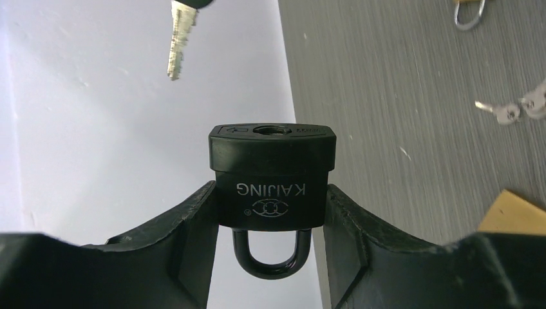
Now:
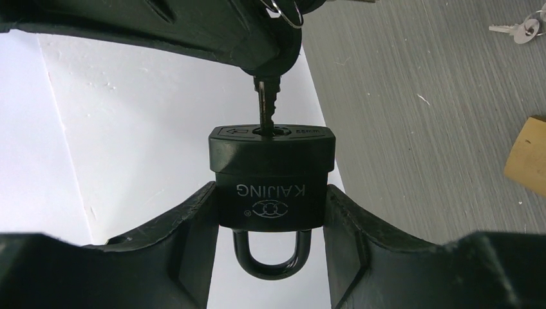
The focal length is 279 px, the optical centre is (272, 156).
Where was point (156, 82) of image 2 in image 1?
[134, 86]
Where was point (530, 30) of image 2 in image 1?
[512, 114]
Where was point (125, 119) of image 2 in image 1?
[92, 119]
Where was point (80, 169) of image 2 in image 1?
[26, 167]
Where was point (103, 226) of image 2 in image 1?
hidden
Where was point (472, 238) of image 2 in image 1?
on the gripper
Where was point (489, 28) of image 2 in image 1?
[475, 103]
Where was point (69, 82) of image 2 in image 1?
[34, 69]
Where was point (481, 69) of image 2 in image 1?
[464, 137]
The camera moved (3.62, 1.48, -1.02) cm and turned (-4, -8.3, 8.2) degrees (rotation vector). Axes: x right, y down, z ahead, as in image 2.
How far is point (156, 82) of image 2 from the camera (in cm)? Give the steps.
In image 1: (134, 86)
Lens distortion: small
With the camera's turn undone = (134, 86) rotated by (4, 8.3, -8.2) degrees = (170, 87)
Disparity in x = 170 - 156 = 14 px
Pixels from centre = 170 - 272 = -102 px
Depth = (focal length · move right - pixels from centre · move ahead) / disparity = (279 · 3.62 - (-102) · (-1.02)) / 14 = (1009.98 - 104.04) / 14 = 905.94 / 14 = 64.7 cm
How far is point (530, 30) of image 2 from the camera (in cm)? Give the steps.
In image 1: (512, 114)
Lens distortion: small
With the camera's turn undone = (512, 114) rotated by (4, 8.3, -8.2) degrees = (587, 42)
Disparity in x = 587 - 530 = 57 px
Pixels from centre = 587 - 272 = 315 px
Depth = (focal length · move right - pixels from centre · move ahead) / disparity = (279 · 3.62 - 315 · (-1.02)) / 57 = (1009.98 - (-321.3)) / 57 = 1331.28 / 57 = 23.4 cm
